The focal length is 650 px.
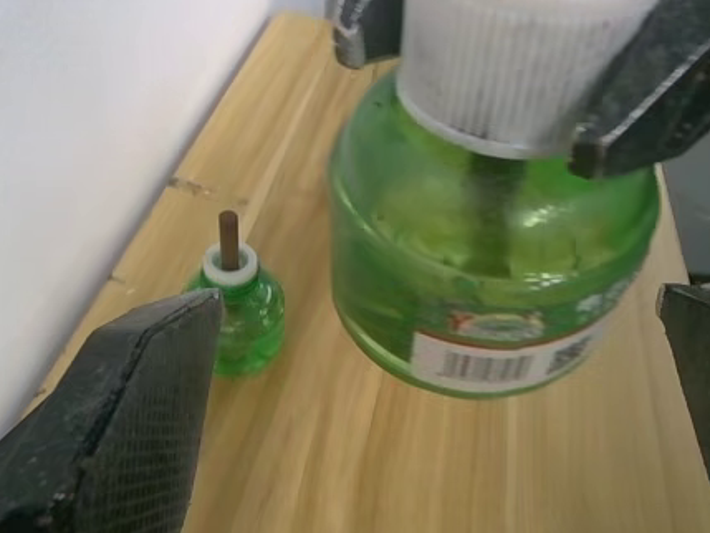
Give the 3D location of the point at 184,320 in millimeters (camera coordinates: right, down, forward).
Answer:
(-22, 7, 87)

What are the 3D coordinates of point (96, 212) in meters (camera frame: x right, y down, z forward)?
(-0.111, -0.023, 0.288)

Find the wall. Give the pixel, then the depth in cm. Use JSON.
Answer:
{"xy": [25, 105], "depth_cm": 22.5}

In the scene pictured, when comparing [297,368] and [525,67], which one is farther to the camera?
[297,368]

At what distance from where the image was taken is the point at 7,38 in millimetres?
209

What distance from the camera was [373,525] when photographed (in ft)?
0.76

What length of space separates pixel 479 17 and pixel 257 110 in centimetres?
35.3

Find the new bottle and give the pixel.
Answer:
(498,255)

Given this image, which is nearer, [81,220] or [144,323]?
[144,323]

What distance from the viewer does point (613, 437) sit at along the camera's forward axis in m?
0.27

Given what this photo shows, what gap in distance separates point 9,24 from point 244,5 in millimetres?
247

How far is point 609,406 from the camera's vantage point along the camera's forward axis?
27.5 centimetres

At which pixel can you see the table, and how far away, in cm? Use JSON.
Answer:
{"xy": [407, 522], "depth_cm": 23.4}

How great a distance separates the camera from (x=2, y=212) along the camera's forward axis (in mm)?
225

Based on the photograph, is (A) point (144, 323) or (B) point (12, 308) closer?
(A) point (144, 323)

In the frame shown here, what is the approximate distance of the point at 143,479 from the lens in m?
0.07

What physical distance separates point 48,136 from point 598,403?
0.795ft

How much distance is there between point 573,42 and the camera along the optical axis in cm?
6.2

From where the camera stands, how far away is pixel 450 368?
10.2cm
